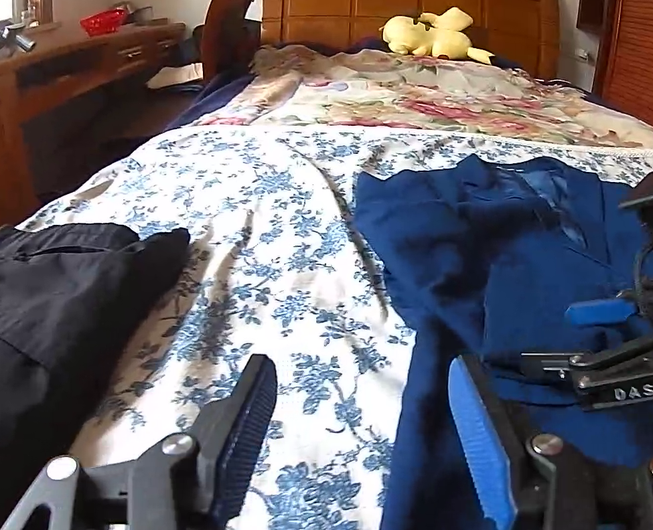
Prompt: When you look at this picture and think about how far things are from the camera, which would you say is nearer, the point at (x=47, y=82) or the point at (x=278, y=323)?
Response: The point at (x=278, y=323).

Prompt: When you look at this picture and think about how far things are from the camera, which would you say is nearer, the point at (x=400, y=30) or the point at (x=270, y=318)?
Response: The point at (x=270, y=318).

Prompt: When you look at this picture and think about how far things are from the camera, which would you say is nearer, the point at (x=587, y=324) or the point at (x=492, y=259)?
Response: The point at (x=587, y=324).

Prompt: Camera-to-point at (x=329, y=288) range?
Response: About 14.7 inches.

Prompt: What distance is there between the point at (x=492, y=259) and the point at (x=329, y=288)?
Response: About 6.3 inches.

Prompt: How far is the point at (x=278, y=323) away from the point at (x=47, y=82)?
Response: About 45.8 inches.

